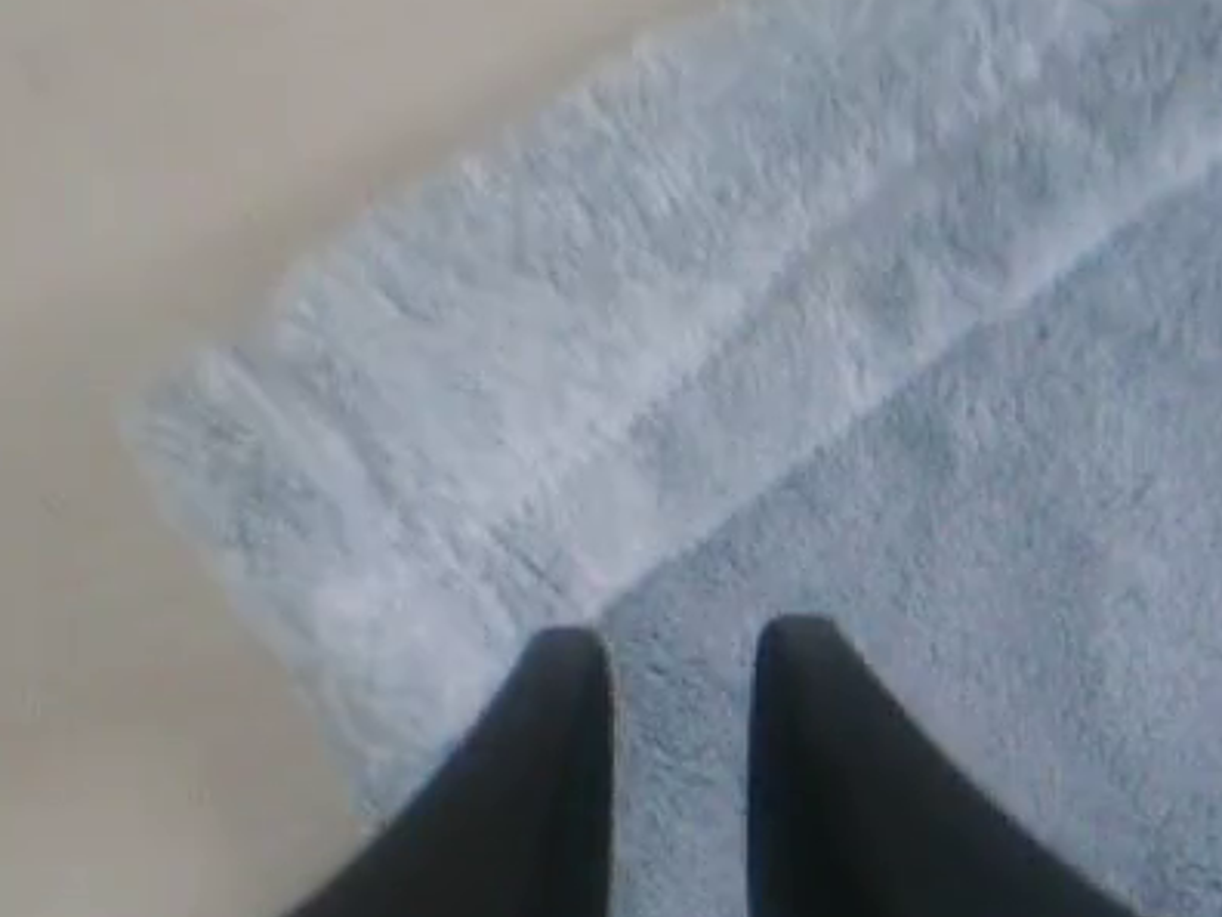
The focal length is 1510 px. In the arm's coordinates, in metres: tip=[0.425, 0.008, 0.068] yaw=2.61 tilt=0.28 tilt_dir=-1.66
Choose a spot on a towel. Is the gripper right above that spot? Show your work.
Towel: at (1118, 291)
Going straight down, the gripper lands at: (762, 570)
Error right in the image ≈ 0.045 m
Error up in the image ≈ 0.037 m
Image right, in the arm's axes = (cos(yaw), sin(yaw)) = (cos(2.61), sin(2.61)) = (-0.862, 0.507)
Image up, in the arm's axes = (-sin(yaw), cos(yaw)) = (-0.507, -0.862)
Move = error right * image right + error up * image up = 0.045 * (-0.862, 0.507) + 0.037 * (-0.507, -0.862) = (-0.058, -0.009) m
New position = tip + move = (0.425, 0.008) + (-0.058, -0.009) = (0.367, -0.001) m
Length of the move = sqrt((-0.058)^2 + (-0.009)^2) = 0.059 m
Lined up (within 0.02 m)? 0.059 >= 0.02, so no
